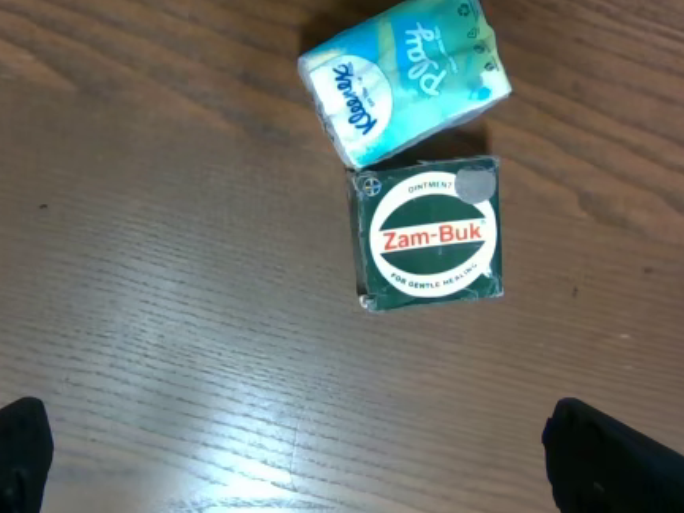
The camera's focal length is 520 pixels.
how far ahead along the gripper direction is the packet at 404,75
roughly 14.1 cm

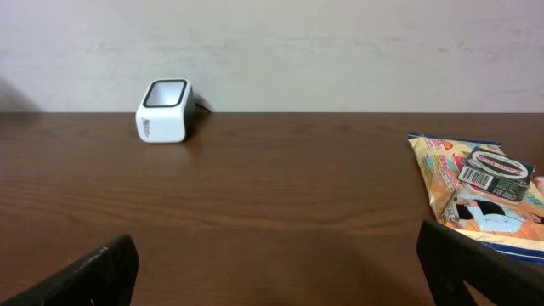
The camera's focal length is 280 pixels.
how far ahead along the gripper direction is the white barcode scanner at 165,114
roughly 39.5 cm

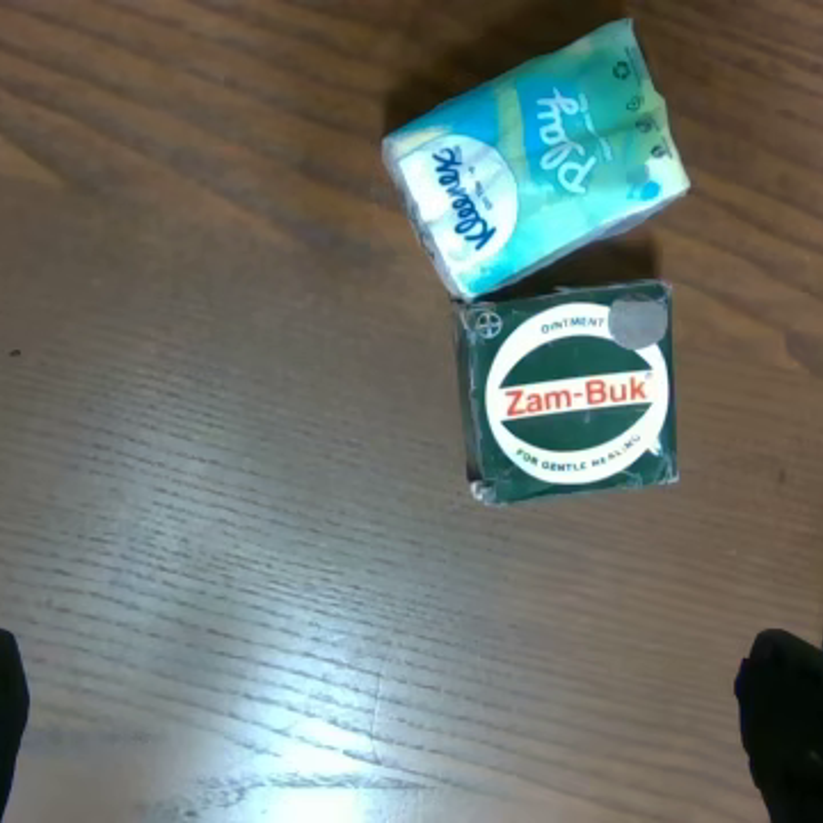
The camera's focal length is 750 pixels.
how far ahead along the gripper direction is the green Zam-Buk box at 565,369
roughly 13.6 cm

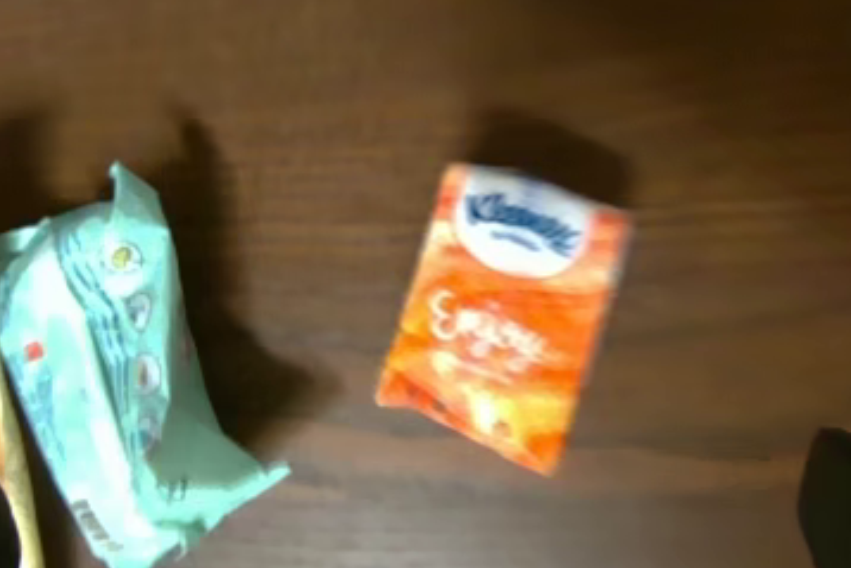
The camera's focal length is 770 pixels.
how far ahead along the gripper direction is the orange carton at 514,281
roughly 11.2 cm

